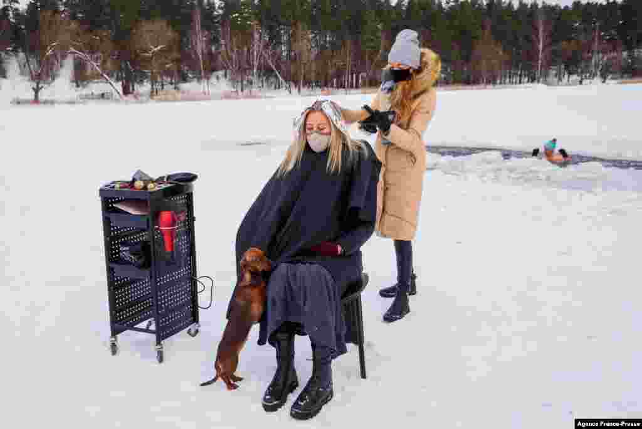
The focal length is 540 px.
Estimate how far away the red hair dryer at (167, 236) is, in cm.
281.4
